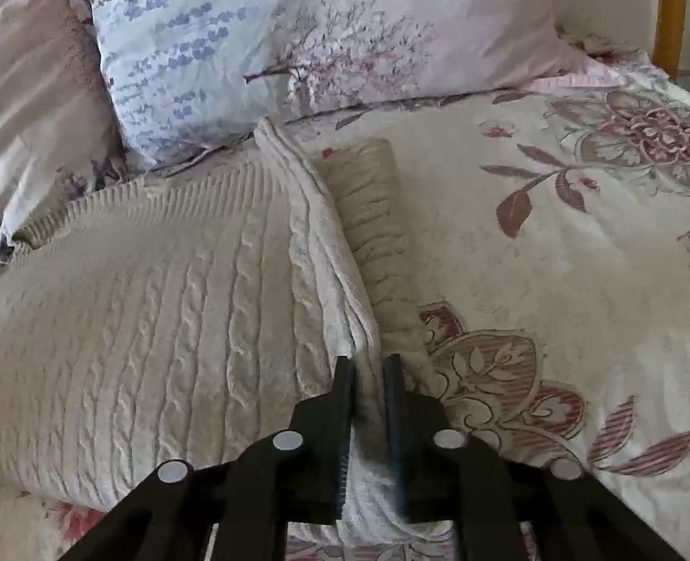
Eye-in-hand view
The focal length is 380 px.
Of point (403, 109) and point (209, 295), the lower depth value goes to point (209, 295).
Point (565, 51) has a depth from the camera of 10.1 in.
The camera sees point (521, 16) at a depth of 8.2 in.
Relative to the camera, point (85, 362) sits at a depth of 6.0 in.
